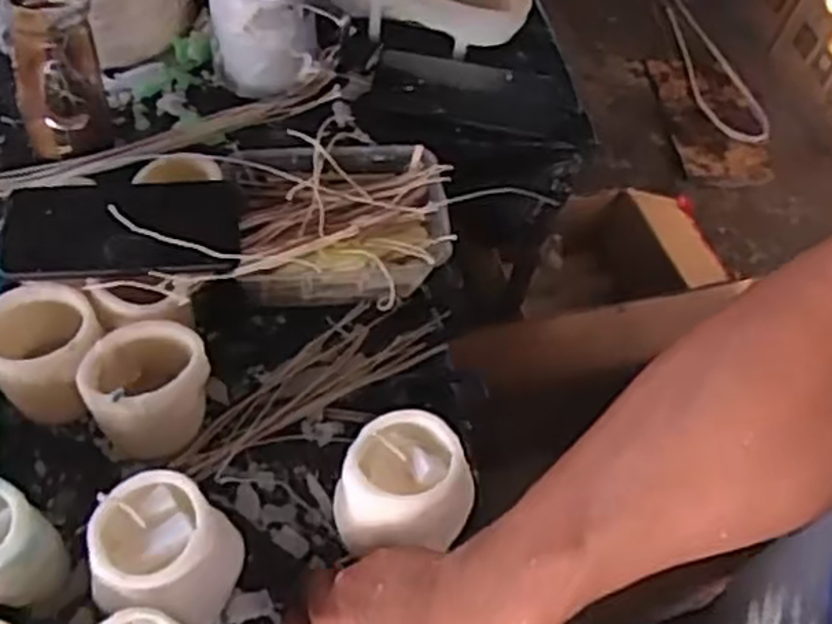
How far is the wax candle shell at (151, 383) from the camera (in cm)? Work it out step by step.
Edges: (142, 321), (142, 462)
Actual span ≈ 9.3 cm
Span in pixels = 462 - 321 = 141 px
Focal length ≈ 890 px
Distance = focal length · actual span / span in pixels = 890 · 9.3 / 141 = 58.7 cm
